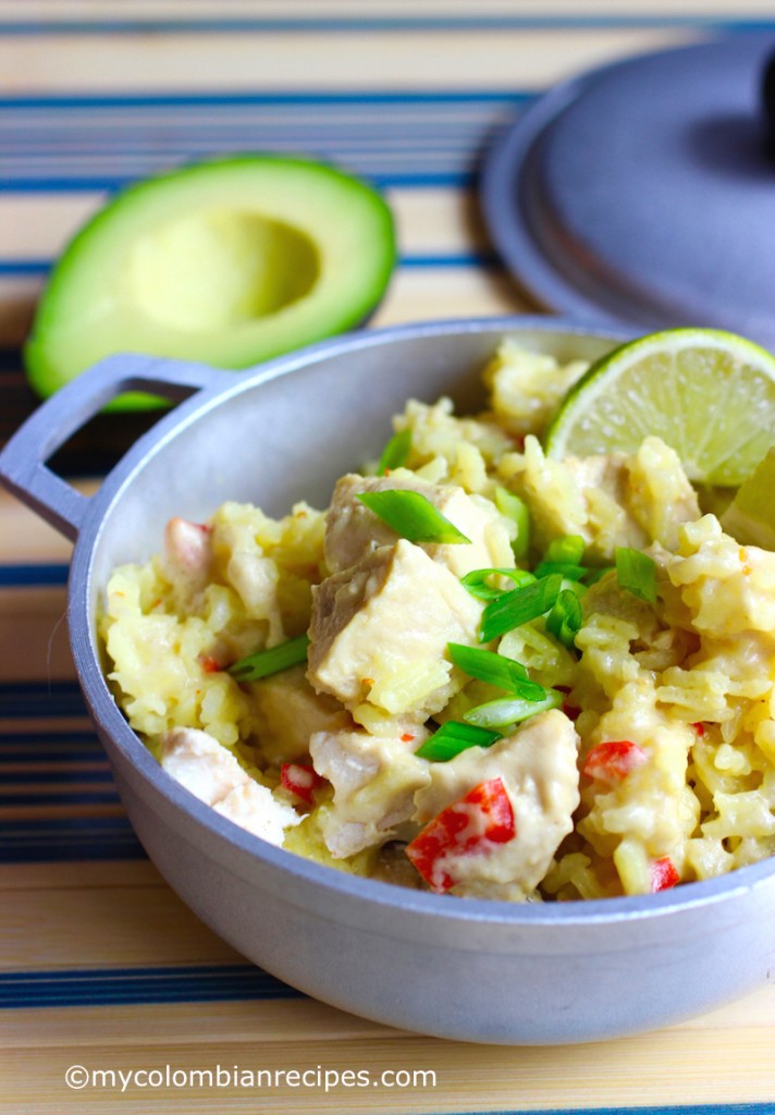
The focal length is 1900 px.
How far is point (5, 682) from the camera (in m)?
0.425
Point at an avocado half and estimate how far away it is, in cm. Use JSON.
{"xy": [216, 269], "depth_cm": 52.7}
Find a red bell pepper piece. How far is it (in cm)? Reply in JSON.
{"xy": [463, 833], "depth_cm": 32.2}
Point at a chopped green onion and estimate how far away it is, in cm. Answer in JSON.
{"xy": [411, 516], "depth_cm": 35.1}
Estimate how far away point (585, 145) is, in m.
0.548
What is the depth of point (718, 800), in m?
0.337
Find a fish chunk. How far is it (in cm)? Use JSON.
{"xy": [529, 796], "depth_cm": 32.4}
